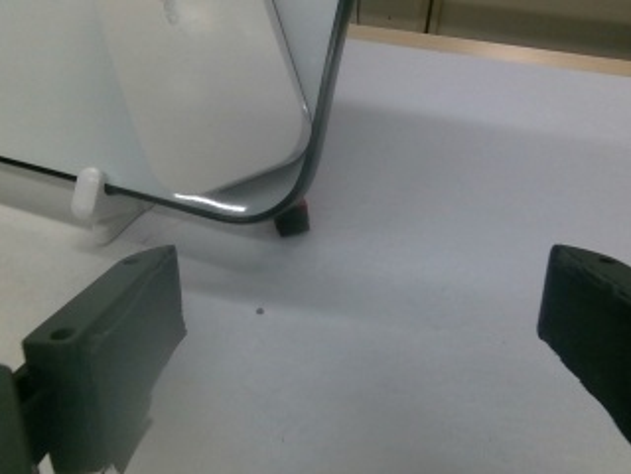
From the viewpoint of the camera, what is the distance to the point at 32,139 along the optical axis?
0.20 m

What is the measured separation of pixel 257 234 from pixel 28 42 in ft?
0.45

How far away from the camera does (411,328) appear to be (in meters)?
0.17

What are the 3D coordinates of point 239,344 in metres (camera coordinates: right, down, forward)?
(-0.029, 0.041, 0.164)

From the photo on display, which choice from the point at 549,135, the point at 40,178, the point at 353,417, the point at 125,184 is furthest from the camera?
the point at 549,135

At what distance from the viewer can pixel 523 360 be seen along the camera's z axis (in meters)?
0.16

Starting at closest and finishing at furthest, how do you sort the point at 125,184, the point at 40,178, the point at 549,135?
1. the point at 125,184
2. the point at 40,178
3. the point at 549,135

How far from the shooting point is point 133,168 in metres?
0.19

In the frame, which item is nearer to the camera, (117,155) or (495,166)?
(117,155)

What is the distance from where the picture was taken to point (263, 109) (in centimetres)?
15.7

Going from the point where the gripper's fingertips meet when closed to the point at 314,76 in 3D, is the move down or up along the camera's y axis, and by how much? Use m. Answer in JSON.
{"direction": "up", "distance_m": 0.068}

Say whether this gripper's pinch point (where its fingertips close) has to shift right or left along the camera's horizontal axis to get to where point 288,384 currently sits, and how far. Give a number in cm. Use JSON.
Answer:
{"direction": "left", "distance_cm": 2.0}

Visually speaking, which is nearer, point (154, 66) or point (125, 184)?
point (154, 66)

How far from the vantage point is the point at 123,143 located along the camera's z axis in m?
0.19

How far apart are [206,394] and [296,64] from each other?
0.13 metres

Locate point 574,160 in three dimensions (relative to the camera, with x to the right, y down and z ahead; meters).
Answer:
(0.154, -0.045, 0.250)

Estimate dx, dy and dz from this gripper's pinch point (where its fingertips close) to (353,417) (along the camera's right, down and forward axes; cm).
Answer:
(0.2, 5.5, 3.2)

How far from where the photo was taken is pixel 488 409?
0.15m

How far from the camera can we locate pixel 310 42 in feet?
0.54

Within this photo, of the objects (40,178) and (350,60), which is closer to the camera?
(40,178)

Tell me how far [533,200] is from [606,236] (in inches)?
1.49

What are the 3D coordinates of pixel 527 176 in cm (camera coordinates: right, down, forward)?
(12.0, -3.4, 23.9)

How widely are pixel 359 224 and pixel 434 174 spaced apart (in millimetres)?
61

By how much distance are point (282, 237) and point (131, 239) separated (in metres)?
0.07

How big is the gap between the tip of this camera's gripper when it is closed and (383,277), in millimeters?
79

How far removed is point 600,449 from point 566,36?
4.812 ft

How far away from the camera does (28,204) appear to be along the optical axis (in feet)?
0.73
